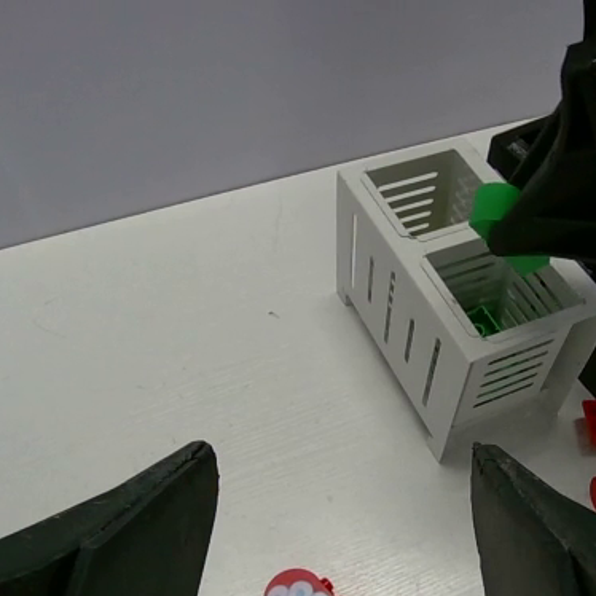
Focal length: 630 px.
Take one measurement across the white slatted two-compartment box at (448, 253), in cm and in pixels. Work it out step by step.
Actual size ≈ 23.2 cm
Edges: (390, 156), (545, 417)
Size in pixels = √((545 - 390)² + (417 - 156)²) = 304 px
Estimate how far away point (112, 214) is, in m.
0.592
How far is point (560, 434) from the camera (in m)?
0.484
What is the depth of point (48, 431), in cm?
47.4
